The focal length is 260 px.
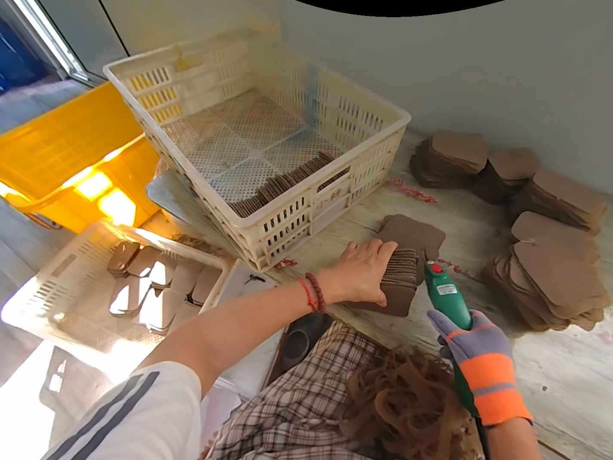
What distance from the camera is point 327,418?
41.8cm

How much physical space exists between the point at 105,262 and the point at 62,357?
402mm

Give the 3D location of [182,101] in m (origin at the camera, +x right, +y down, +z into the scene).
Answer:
(-0.391, -0.403, 0.812)

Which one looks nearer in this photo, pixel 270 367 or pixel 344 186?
pixel 344 186

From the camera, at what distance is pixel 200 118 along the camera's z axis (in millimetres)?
838

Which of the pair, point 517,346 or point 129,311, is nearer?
point 517,346

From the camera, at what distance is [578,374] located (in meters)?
0.43

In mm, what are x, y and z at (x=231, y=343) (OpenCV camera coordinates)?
(-95, 143, 325)

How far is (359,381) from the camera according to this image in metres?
0.43

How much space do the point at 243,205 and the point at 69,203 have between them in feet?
3.05

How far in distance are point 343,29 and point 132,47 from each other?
148.1cm

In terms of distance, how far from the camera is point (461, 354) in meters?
0.34

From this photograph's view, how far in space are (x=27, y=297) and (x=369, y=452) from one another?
125.9 cm

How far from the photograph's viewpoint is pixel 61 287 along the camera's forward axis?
107.1 centimetres

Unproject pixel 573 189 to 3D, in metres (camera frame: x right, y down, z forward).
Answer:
(0.544, -0.083, 0.526)

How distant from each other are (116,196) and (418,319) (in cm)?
129.4

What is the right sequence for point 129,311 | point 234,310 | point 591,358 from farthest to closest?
point 129,311 > point 591,358 > point 234,310

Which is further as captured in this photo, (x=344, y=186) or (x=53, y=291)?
(x=53, y=291)

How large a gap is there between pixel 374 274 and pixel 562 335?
385 mm

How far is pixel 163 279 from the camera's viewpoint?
1020mm

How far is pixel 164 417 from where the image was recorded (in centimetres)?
19.6

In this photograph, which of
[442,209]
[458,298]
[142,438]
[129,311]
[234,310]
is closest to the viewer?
[142,438]

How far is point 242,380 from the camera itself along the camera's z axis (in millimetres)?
901
